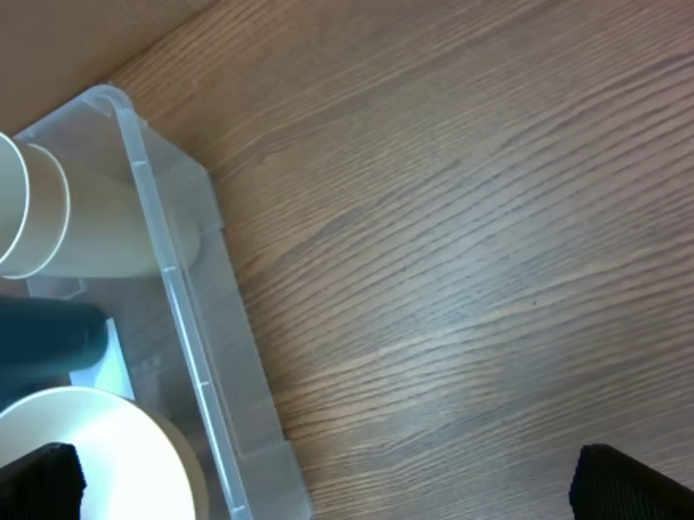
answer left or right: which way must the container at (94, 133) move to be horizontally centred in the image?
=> right
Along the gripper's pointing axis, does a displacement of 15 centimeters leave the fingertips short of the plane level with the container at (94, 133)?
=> yes
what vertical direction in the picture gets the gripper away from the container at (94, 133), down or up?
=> down
